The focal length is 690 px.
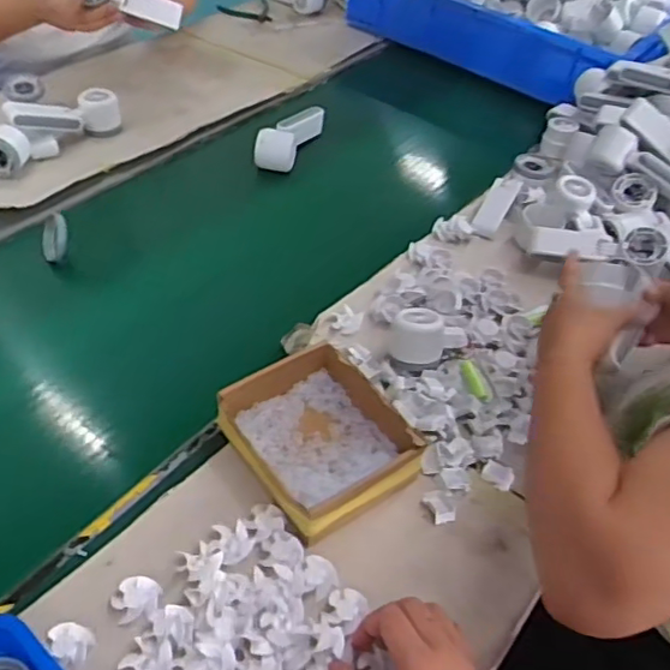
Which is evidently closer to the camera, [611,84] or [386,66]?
[611,84]

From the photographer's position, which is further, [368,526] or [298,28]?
[298,28]

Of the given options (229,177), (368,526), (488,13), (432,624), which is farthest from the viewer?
(488,13)

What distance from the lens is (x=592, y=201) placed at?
1.004 m

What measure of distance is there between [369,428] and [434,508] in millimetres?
109

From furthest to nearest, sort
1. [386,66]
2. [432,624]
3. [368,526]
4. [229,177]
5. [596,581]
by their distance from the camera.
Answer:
[386,66], [229,177], [368,526], [432,624], [596,581]

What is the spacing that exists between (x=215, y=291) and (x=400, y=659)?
57.7cm

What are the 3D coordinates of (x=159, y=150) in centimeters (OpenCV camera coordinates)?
(-28.4, -29.8, 111.5)

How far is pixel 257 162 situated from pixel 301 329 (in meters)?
0.396

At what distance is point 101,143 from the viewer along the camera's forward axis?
1102 millimetres

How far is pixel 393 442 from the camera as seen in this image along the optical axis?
0.687 metres

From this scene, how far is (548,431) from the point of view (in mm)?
570

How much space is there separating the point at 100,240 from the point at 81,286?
99 mm

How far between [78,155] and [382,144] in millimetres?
722

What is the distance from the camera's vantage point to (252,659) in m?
0.539

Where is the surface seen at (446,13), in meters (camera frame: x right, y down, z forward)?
(0.232, -0.669, 1.442)

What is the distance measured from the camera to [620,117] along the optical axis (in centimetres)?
106.6

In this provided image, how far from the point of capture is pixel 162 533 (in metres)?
0.617

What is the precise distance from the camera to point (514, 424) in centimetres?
73.1

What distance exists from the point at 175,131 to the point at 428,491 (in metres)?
0.749

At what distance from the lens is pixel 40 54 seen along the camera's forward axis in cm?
142.5

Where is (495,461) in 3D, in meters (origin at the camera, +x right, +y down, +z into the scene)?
(0.167, 0.132, 0.710)
